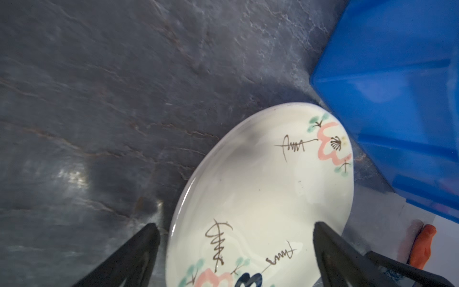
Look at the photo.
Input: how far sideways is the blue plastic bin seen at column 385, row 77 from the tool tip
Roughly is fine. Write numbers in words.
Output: ten centimetres right
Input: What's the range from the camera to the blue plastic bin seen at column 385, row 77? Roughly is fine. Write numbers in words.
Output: ten centimetres
